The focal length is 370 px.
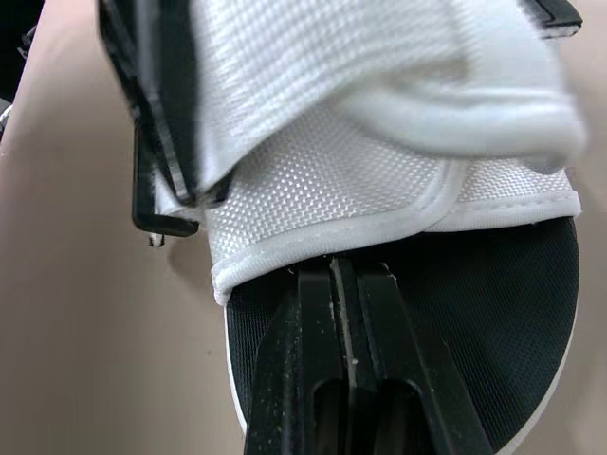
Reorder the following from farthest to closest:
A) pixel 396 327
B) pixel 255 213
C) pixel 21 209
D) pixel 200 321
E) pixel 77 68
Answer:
1. pixel 77 68
2. pixel 21 209
3. pixel 200 321
4. pixel 255 213
5. pixel 396 327

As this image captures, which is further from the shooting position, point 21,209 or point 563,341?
point 21,209

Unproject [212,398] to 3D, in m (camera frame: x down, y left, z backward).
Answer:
(0.055, 0.027, -0.116)

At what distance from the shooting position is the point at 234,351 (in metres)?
0.090

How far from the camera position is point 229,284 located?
9.1 centimetres

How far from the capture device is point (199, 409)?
114mm

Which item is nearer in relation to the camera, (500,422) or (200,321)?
(500,422)

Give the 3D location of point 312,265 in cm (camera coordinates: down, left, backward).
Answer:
(0.9, -0.3, -8.3)

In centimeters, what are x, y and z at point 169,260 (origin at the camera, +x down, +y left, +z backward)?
(1.4, 5.2, -14.7)

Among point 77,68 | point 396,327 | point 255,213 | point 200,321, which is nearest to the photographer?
point 396,327

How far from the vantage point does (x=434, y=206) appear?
84 mm

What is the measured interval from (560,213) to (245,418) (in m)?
0.099

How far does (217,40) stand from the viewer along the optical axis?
0.198ft

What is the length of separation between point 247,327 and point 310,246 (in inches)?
1.06

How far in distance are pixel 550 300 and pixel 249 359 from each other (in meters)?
0.079

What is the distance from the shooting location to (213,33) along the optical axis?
0.060 metres

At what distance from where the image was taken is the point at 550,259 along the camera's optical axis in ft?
0.324

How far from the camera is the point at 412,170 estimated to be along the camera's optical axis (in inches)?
3.20

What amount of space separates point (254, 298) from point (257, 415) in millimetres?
39

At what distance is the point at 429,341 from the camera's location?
6.4 centimetres

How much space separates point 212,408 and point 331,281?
0.224 feet

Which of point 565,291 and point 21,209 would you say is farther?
point 21,209

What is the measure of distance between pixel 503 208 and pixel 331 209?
1.87 inches
